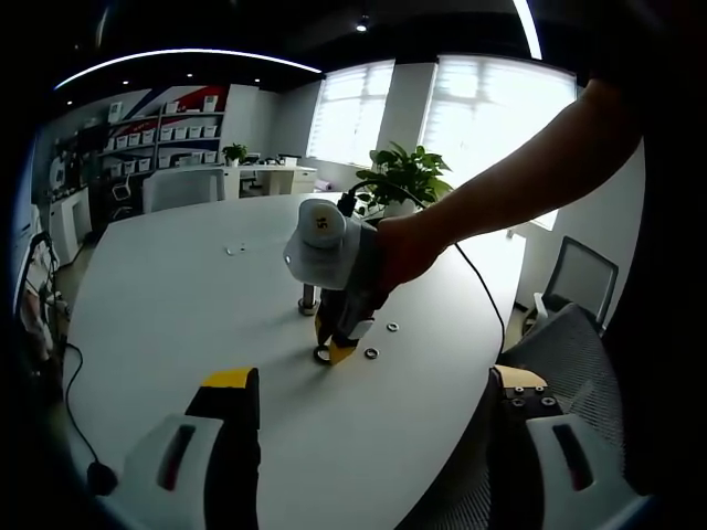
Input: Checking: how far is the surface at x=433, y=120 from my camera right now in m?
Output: 2.37
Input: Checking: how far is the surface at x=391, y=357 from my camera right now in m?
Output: 0.33
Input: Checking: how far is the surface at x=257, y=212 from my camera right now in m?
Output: 0.85
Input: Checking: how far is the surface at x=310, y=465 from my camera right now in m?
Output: 0.16
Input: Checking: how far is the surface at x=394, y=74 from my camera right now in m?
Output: 2.43
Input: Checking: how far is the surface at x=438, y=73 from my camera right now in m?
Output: 2.10
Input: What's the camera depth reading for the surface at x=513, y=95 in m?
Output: 1.65
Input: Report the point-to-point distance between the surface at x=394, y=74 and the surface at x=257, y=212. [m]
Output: 3.08
